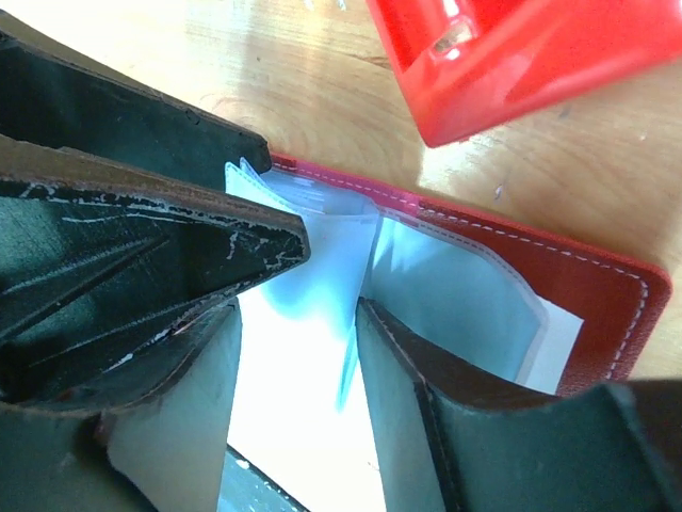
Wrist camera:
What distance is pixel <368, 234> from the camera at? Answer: Around 13.4 cm
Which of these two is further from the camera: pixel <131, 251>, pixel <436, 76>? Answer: Pixel <131, 251>
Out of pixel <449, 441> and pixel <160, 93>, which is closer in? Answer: Pixel <449, 441>
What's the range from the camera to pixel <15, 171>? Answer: Around 6.7 cm
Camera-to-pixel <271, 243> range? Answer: Around 10.5 cm
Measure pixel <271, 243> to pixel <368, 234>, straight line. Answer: Around 3.8 cm
